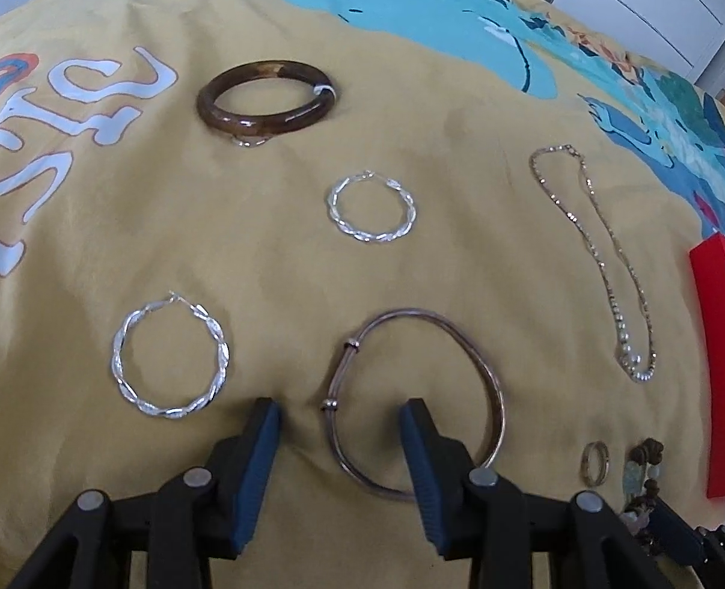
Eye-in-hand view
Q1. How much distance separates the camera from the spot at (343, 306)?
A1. About 13.1 centimetres.

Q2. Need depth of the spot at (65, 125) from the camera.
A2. About 13.1 centimetres.

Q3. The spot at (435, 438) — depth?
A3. About 9.3 centimetres.

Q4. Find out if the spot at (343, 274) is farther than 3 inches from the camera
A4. Yes.

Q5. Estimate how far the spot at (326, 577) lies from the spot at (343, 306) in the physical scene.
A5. About 9.1 centimetres.

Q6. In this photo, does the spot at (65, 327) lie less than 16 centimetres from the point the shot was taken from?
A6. Yes.

